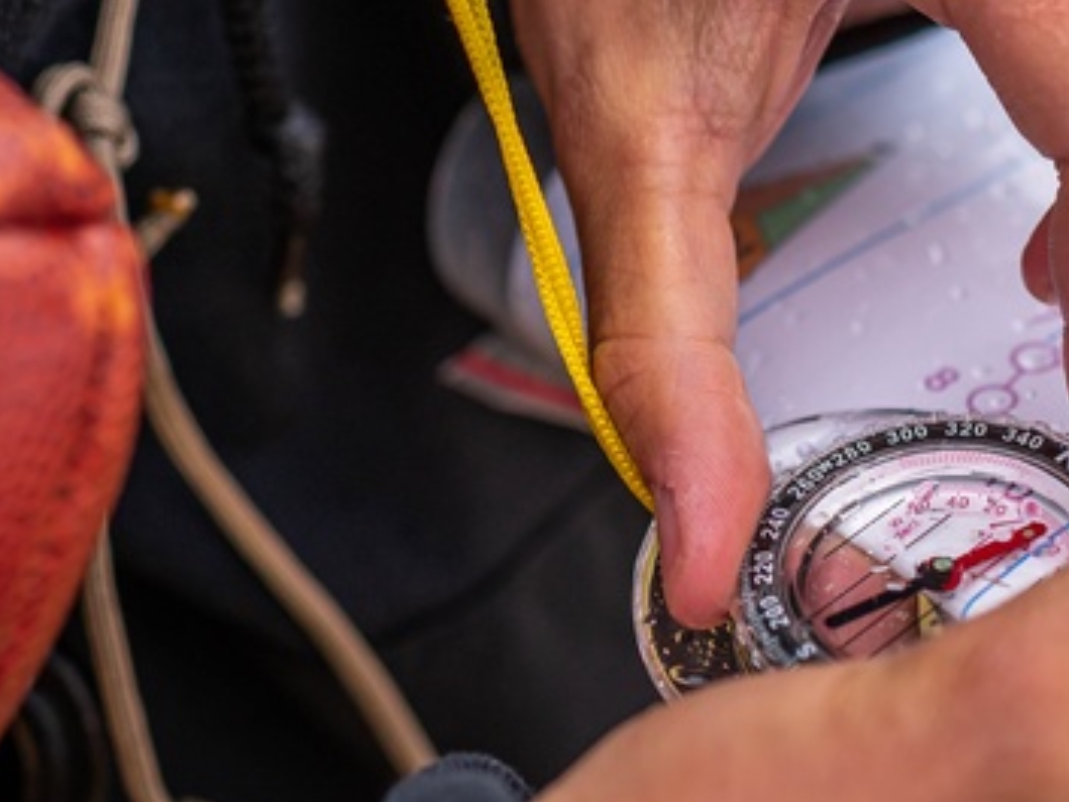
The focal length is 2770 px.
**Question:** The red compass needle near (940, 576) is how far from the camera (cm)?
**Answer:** 27.7

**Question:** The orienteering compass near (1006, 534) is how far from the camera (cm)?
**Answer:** 28.2

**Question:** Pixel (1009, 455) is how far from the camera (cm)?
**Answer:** 28.9

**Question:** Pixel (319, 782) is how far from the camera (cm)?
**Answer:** 37.3

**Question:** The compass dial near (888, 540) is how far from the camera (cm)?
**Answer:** 28.2

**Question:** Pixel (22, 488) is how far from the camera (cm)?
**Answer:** 23.3

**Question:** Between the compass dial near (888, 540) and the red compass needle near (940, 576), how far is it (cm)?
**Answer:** 0.8

